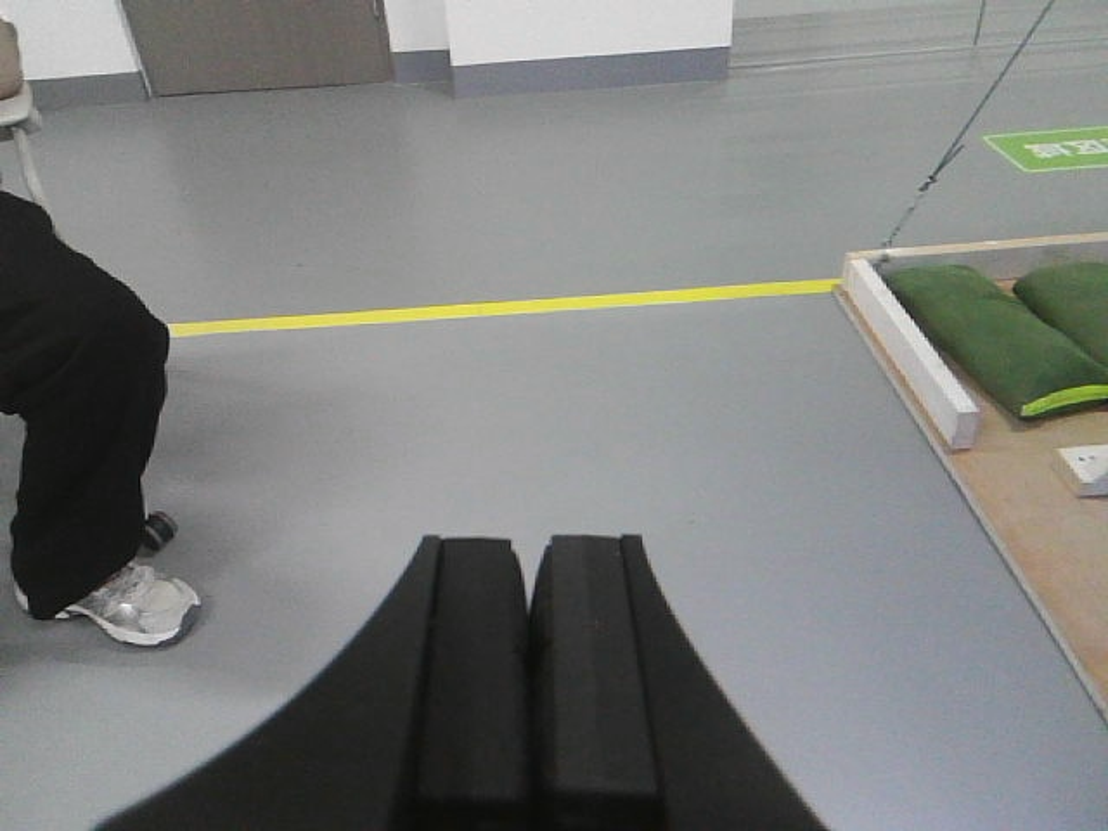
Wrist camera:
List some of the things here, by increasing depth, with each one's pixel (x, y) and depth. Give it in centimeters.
- white sneaker: [139, 606]; 119.6 cm
- wooden board: [1053, 541]; 123.0 cm
- white wooden block: [1084, 470]; 129.3 cm
- white wooden block: [949, 407]; 137.9 cm
- green cushion: [1027, 366]; 142.4 cm
- green cushion: [1072, 298]; 158.9 cm
- green floor sign: [1069, 148]; 237.2 cm

